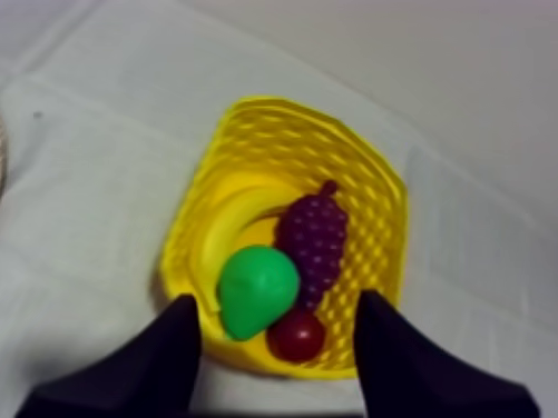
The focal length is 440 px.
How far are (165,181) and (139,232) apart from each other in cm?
5.7

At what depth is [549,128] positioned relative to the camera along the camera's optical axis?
1.628 feet

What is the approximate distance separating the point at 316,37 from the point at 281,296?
13.36 inches

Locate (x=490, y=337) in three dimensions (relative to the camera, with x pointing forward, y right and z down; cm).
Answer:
(46.9, 25.8, 15.8)

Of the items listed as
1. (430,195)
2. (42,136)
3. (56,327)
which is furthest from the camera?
(430,195)

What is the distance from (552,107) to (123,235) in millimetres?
524

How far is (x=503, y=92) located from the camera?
0.481 m

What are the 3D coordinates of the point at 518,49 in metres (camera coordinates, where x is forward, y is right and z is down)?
(0.428, 0.280, -0.189)

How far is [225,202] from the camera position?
0.387 m

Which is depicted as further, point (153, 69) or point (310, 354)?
point (153, 69)

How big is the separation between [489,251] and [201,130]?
39.4 cm

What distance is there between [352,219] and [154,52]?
0.926 ft

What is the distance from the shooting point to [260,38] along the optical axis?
20.41 inches

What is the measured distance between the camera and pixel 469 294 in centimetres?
48.2

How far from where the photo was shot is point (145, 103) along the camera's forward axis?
0.417 m

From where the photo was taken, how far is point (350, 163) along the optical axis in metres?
0.385

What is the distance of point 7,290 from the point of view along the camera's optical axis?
29.4 cm

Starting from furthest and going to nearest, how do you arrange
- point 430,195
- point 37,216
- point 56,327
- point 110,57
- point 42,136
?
point 430,195, point 110,57, point 42,136, point 37,216, point 56,327

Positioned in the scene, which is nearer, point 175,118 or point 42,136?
point 42,136

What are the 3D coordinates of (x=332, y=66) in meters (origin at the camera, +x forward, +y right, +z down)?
(0.527, 0.067, -0.182)

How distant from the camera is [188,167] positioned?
0.408m

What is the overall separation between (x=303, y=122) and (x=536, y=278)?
0.437 metres

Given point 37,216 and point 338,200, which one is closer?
point 37,216
